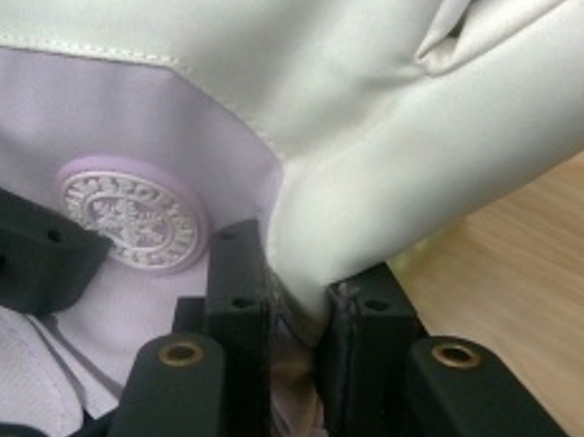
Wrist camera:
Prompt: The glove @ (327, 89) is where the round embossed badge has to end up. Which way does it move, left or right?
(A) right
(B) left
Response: A

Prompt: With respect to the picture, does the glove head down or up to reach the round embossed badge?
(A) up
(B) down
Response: B

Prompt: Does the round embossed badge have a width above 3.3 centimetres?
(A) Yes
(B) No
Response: B

